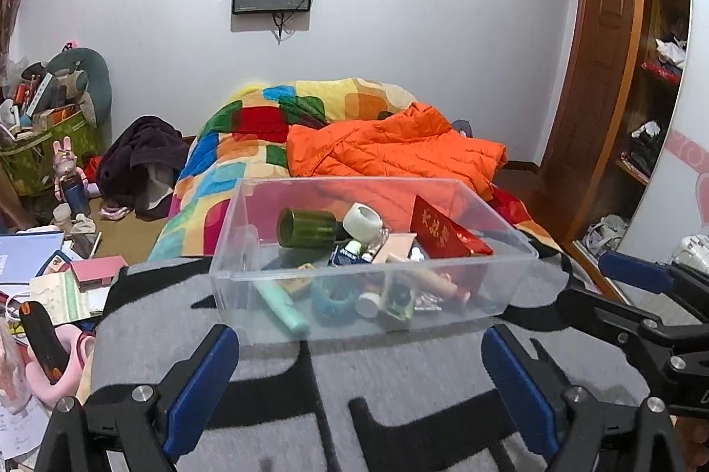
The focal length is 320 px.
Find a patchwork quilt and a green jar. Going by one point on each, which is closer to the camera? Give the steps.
Patchwork quilt: pixel (257, 125), depth: about 78.2 cm
Green jar: pixel (306, 228), depth: about 30.9 cm
Comparison: 30.9 < 78.2
Closer: green jar
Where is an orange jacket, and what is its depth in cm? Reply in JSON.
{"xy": [391, 150], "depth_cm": 65.3}
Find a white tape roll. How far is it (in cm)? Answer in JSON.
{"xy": [363, 219], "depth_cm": 32.6}
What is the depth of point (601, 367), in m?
0.221
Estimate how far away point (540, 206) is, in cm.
202.8
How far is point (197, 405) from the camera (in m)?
0.072
